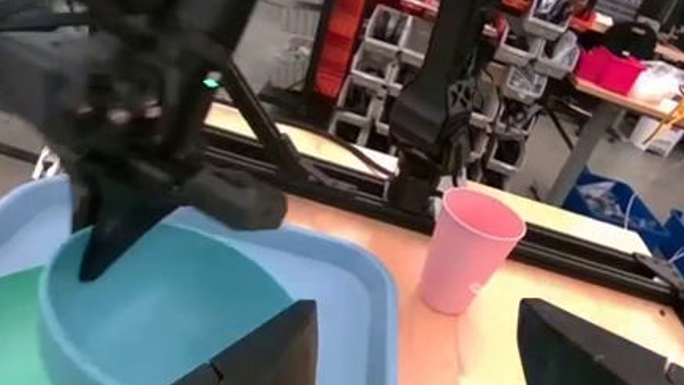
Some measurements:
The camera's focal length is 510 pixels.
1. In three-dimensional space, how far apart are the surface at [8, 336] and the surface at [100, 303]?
4.2in.
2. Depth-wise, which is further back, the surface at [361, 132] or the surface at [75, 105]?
The surface at [361, 132].
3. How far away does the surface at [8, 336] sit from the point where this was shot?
13.5in.
